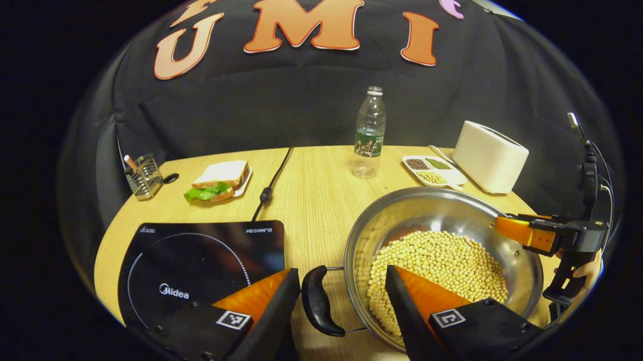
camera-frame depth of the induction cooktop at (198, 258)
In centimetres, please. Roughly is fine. 18 cm.
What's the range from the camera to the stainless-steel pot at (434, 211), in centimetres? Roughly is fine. 25 cm.
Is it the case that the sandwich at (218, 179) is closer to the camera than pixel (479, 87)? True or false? True.
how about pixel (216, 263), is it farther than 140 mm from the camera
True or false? True.
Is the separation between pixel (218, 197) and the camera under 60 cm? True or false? True.
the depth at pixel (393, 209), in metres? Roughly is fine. 0.23 m.
